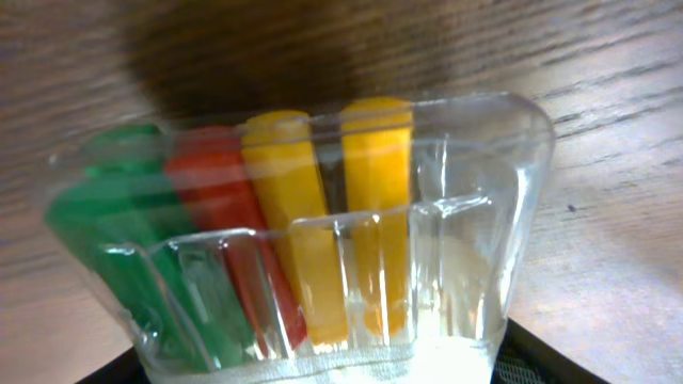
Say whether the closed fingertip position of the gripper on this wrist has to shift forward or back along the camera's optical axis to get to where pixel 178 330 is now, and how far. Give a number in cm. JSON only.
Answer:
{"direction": "back", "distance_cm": 3.4}

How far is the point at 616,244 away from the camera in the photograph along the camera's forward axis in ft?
0.320

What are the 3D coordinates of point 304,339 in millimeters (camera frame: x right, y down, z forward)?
(-7, 26, 61)

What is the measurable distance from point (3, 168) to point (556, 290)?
0.503 ft

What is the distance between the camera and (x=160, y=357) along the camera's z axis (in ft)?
0.213

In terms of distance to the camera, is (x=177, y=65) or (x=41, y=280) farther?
(x=41, y=280)

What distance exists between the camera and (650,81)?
6.6 cm

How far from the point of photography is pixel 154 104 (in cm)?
6.6

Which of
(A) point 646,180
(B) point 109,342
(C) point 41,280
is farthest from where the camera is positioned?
(B) point 109,342

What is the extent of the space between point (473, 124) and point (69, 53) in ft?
0.240

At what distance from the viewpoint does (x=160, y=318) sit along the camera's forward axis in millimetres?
60

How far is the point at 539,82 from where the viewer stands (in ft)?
0.215

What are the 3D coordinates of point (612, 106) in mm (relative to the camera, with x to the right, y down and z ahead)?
(54, -17, 69)

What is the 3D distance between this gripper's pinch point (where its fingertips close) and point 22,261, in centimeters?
9.0

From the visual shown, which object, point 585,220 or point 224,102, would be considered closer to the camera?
point 224,102

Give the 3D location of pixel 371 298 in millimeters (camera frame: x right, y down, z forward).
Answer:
(5, 18, 60)

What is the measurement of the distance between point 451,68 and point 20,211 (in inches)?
4.12

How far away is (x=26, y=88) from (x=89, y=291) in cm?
6.8

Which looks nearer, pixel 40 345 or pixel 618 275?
pixel 618 275

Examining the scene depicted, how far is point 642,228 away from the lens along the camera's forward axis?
9.3 cm

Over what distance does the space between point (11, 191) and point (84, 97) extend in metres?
0.036

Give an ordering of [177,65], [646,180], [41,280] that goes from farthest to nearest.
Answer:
[41,280] > [646,180] > [177,65]

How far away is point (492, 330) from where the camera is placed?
0.075m

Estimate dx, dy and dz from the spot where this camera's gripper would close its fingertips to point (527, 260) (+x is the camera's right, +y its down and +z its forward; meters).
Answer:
(0.055, -0.014, 0.006)

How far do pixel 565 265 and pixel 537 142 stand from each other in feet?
0.171

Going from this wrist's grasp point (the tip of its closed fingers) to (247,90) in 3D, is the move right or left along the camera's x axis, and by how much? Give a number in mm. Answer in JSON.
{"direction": "left", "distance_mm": 17}

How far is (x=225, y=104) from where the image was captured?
0.216 ft
